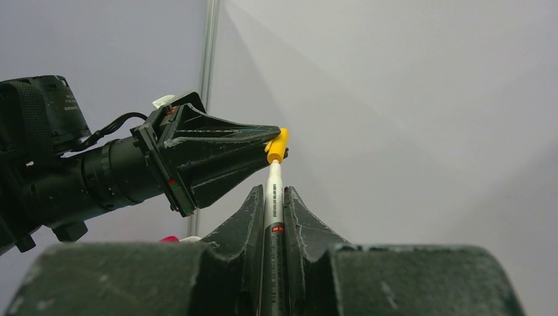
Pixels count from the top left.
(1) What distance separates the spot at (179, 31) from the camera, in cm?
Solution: 91.3 cm.
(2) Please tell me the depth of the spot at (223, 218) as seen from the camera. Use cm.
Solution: 100.9 cm.
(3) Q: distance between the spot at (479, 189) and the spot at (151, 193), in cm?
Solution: 72.1 cm.
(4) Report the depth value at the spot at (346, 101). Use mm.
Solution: 805 mm.
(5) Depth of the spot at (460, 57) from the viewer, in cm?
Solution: 67.2 cm.
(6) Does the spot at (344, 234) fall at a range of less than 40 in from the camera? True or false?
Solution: True.
